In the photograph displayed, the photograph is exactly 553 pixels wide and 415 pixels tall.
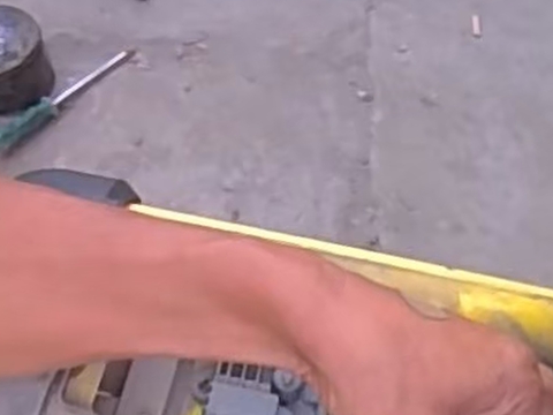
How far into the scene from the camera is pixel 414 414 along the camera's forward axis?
36.0 centimetres

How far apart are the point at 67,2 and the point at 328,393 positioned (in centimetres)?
104.2

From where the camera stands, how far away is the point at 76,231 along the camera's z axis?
1.261ft

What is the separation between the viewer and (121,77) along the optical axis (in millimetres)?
1248

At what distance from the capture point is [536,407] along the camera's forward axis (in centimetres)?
37.8

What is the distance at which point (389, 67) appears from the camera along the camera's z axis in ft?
4.055

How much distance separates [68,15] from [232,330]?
0.990m

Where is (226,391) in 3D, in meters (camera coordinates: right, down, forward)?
(-0.024, 0.090, 0.450)

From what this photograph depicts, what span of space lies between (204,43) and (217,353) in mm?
937

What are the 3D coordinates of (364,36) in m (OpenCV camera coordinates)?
(0.124, -0.242, 1.261)

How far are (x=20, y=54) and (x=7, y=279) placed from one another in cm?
83.0

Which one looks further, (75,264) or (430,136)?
(430,136)

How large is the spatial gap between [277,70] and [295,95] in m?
0.051

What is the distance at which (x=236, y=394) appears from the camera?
449 millimetres

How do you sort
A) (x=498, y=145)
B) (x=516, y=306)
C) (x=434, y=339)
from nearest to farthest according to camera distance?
(x=434, y=339) → (x=516, y=306) → (x=498, y=145)

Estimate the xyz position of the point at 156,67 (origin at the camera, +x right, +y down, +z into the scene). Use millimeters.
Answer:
(-168, -195, 1259)

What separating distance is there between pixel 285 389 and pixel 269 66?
33.65 inches

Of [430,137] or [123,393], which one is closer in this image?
[123,393]

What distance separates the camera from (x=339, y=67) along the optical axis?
1.247 m

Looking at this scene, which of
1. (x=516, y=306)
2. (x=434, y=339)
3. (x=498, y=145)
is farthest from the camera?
(x=498, y=145)

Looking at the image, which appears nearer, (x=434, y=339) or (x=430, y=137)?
(x=434, y=339)

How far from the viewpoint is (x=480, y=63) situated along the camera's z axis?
1232 mm

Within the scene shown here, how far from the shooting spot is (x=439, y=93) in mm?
1203
